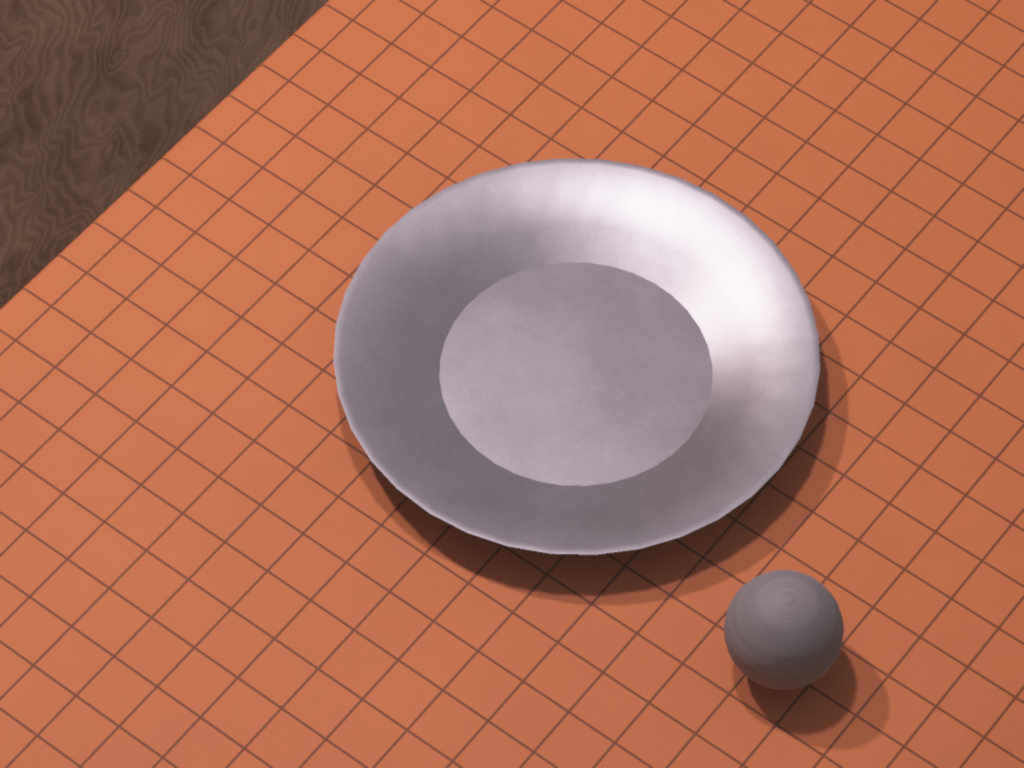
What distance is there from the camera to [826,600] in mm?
1195

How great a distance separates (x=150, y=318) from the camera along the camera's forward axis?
1311 millimetres

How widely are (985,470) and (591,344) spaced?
0.158 metres

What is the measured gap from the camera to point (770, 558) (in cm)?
124.9

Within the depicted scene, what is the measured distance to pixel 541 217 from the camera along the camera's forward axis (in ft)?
4.348

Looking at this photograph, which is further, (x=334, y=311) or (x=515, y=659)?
(x=334, y=311)

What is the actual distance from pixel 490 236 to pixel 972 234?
0.191 metres

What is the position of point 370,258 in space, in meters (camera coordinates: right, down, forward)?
(-0.055, -0.049, 1.304)

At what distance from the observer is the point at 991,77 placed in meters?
1.382

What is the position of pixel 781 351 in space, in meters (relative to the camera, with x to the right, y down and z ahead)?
(0.103, -0.012, 1.284)

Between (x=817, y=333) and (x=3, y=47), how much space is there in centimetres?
41.2

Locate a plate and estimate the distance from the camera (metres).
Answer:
[576,356], 1.296 metres

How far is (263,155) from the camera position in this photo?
135.8 centimetres

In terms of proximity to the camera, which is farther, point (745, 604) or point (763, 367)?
point (763, 367)

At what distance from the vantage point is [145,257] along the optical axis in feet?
4.357

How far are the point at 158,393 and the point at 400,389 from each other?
0.308ft

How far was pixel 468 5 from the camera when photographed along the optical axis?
1404 millimetres
